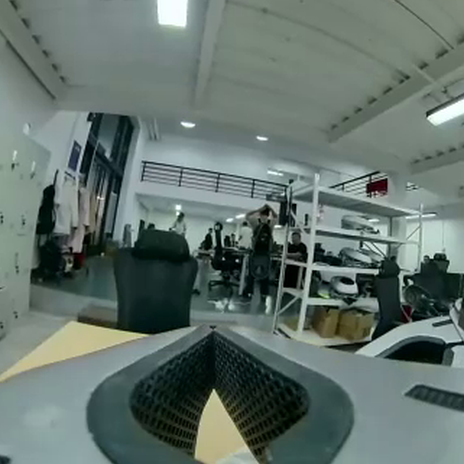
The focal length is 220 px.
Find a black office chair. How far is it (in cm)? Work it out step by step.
Pixel: (155, 281)
Opposite edges: (114, 281), (194, 281)
Apparent span = 194 - 114 = 80 px
Physical span ≈ 46.0 cm
Distance = focal length · physical span / apparent span = 220 · 46.0 / 80 = 126.5 cm
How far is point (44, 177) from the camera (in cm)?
191.7
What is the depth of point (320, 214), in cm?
221.7
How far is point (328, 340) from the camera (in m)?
2.108
